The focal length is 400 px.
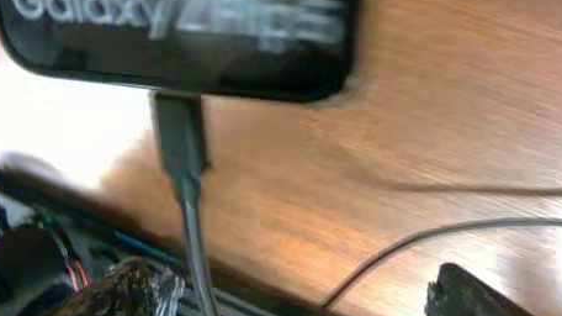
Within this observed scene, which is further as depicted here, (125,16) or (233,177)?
(233,177)

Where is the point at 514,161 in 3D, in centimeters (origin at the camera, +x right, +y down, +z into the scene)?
(14.8, 0.2, 24.7)

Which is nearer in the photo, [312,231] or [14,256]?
[312,231]

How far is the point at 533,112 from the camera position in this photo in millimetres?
234

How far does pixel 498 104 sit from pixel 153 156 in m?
0.27

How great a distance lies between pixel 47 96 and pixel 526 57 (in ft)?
1.25

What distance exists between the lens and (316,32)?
0.06m

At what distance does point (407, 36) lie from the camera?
242 millimetres

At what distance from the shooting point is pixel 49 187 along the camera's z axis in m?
0.40

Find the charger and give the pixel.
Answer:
[191,236]

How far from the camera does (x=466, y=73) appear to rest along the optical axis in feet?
0.78

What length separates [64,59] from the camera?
0.07 meters

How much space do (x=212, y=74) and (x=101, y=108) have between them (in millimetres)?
315

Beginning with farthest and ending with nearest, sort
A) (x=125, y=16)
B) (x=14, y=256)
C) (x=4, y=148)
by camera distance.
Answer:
(x=4, y=148) > (x=14, y=256) > (x=125, y=16)

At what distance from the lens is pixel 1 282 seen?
32.0 centimetres

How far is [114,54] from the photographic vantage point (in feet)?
0.23

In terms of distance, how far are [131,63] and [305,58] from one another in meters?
0.03

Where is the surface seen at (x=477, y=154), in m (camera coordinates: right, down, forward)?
(0.127, -0.002, 0.254)
